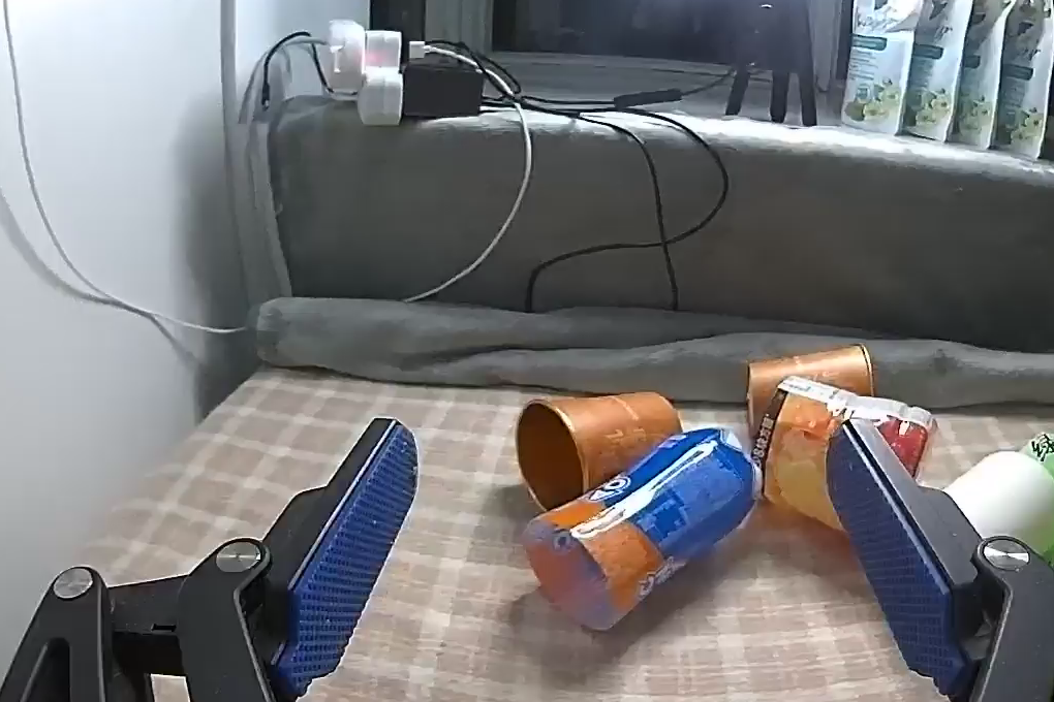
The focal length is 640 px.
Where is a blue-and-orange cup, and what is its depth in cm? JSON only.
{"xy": [646, 527], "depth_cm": 28.1}
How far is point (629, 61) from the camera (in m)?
1.226
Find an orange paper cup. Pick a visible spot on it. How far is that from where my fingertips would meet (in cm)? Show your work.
Where the fingertips would meet: at (622, 426), depth ~ 13.1 cm
Orange paper cup: at (594, 436), depth ~ 34.1 cm
Ahead = object depth - fingertip depth = 34.1 - 13.1 = 21.0 cm
Right of the fingertips ~ -1.5 cm
Down from the fingertips ~ 6.2 cm
Distance = sqrt(ahead**2 + right**2 + down**2) = sqrt(21.0**2 + (-1.5)**2 + 6.2**2) = 21.9 cm
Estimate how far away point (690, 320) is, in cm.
50.1
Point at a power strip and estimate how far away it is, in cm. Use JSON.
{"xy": [377, 72], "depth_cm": 45.1}
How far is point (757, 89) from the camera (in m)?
0.623
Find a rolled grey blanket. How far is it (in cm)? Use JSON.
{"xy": [708, 351], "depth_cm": 47.5}
